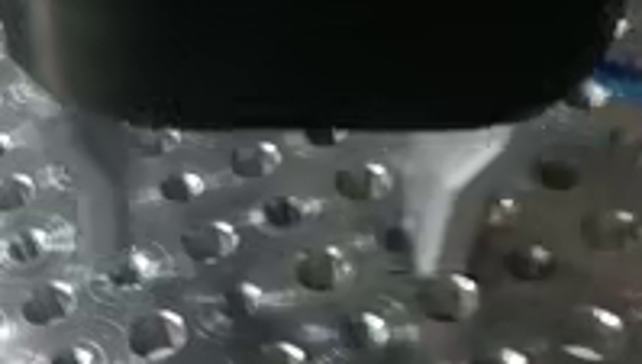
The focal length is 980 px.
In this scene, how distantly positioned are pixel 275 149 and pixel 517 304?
5.1cm

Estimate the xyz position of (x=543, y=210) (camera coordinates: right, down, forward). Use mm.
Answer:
(36, 5, 164)

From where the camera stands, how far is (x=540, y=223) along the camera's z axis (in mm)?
162

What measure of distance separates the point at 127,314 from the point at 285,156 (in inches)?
1.64

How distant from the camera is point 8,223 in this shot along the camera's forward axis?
6.67 inches

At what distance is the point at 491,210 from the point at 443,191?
1.1 cm

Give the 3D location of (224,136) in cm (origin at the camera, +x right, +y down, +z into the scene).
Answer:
(-1.8, -0.8, 18.0)

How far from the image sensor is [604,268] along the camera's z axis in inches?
6.10

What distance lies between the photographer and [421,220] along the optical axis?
0.533 feet

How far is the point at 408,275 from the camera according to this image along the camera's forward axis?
156mm

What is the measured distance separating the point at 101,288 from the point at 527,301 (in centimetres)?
6.7

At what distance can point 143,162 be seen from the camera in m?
0.177

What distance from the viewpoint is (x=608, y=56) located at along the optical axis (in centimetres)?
18.7

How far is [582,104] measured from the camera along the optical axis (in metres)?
0.179

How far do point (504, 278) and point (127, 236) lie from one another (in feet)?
0.203

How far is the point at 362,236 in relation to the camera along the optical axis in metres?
0.162

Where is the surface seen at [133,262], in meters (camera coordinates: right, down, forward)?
(-0.031, 0.013, 0.161)
